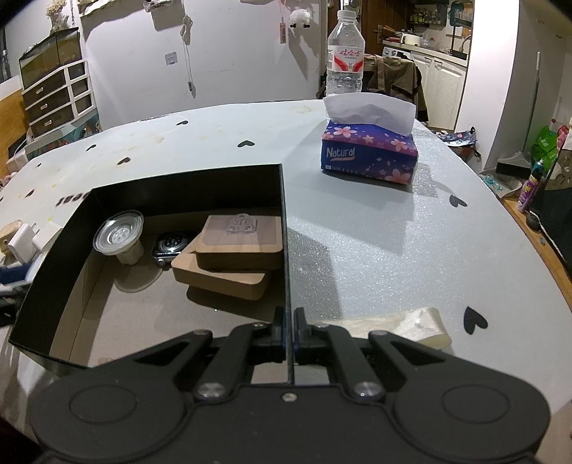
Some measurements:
| pixel column 74, row 256 distance from lens | 0.18 m. |
| depth of pixel column 256, row 135 | 0.42 m. |
| depth of pixel column 433, row 145 | 0.41 m. |
| pixel column 169, row 95 distance to camera | 1.00 m. |
| pixel column 222, row 289 camera range | 0.18 m. |
